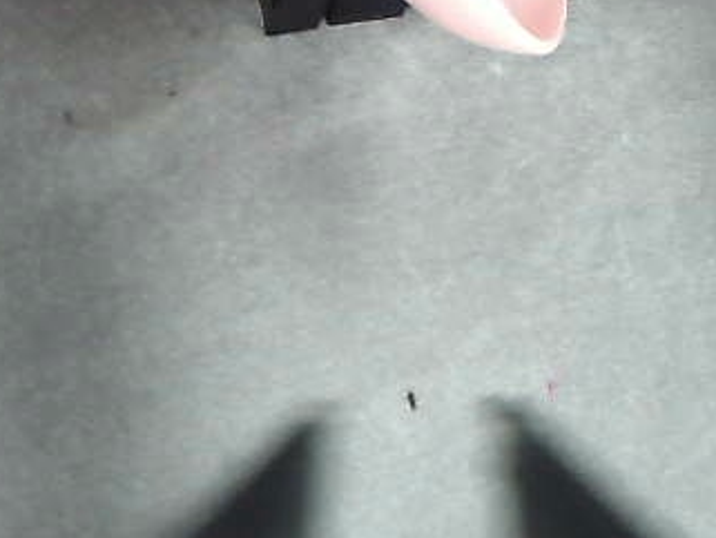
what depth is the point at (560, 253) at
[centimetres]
31.0 centimetres

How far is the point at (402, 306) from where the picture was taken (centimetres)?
29.7 centimetres

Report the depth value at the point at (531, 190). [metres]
0.310 metres

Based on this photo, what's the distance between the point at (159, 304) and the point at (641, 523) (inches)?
6.1 inches

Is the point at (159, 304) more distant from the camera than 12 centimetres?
Yes

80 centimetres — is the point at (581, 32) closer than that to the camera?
Yes

